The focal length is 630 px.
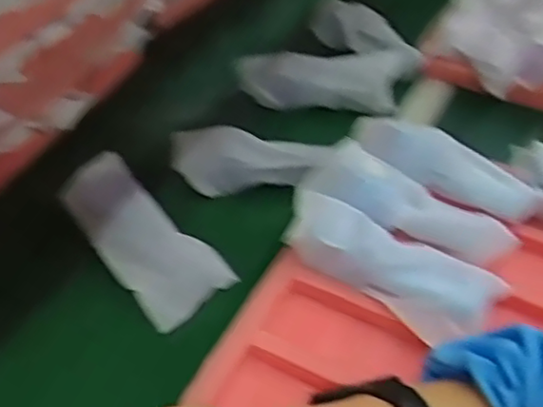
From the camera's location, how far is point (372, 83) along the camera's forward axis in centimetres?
83.0

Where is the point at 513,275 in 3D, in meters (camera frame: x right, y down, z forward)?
(0.232, 0.069, 0.620)

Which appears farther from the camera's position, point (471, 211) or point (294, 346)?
point (471, 211)

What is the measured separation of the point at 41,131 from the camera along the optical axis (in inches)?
28.53

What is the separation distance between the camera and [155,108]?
1.05 metres

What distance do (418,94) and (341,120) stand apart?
11.0cm

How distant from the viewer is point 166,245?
0.59 m

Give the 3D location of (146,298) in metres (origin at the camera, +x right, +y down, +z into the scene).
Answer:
(-0.114, 0.086, 0.575)

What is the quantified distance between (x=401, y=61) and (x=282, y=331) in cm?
44.7

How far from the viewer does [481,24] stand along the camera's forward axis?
2.769 ft

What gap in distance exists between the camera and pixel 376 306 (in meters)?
0.56

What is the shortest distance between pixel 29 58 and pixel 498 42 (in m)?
0.58

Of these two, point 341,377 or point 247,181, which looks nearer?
point 341,377

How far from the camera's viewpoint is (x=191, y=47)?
1.00m

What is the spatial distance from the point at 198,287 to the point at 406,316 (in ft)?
0.62

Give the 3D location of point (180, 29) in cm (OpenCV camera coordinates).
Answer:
(-14.3, -27.3, 98.7)

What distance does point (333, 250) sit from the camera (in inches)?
22.03

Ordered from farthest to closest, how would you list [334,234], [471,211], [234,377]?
[471,211], [334,234], [234,377]

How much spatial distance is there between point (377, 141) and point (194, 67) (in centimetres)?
45.0

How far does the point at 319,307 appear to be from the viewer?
1.894ft

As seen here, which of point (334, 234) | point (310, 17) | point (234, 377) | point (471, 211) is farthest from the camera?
point (310, 17)

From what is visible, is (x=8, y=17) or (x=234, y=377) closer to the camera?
(x=234, y=377)

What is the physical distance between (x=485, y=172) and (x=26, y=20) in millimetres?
480
